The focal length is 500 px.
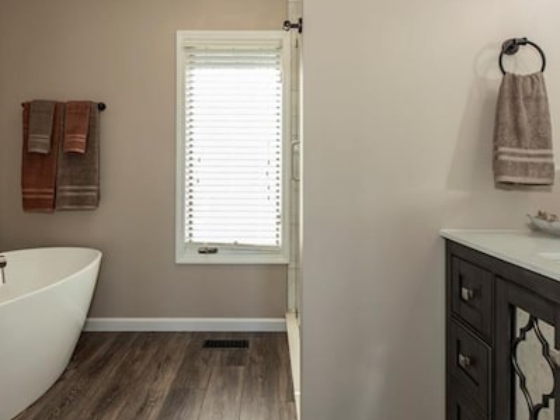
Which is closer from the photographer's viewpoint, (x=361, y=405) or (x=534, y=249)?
(x=534, y=249)

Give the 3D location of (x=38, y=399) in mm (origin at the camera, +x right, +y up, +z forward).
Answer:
(-1217, -951, 2562)

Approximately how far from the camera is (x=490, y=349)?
1.53 m

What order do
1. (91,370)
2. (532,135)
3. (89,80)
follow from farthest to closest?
1. (89,80)
2. (91,370)
3. (532,135)

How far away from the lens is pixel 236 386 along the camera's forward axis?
8.99 ft

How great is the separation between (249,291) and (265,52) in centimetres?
172

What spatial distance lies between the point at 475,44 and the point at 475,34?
0.12 feet

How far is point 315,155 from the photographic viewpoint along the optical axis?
190 centimetres

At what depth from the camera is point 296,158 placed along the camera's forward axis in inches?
136

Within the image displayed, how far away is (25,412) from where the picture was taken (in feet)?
8.00

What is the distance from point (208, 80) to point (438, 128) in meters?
2.05

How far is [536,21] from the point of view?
1.89 m

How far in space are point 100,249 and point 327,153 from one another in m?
2.30

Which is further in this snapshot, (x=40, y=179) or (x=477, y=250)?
(x=40, y=179)

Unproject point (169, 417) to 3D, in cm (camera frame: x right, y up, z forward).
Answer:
(-52, -96, 239)

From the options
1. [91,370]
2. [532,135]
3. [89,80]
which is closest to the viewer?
[532,135]

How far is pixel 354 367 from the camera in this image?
1940 mm

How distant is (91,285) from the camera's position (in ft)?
9.84

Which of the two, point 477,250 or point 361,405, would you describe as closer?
point 477,250

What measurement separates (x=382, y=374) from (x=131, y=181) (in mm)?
2328

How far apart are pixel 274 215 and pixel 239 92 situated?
0.92 m

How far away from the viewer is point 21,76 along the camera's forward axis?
137 inches

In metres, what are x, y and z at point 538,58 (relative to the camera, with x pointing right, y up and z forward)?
(0.98, 0.58, 1.90)
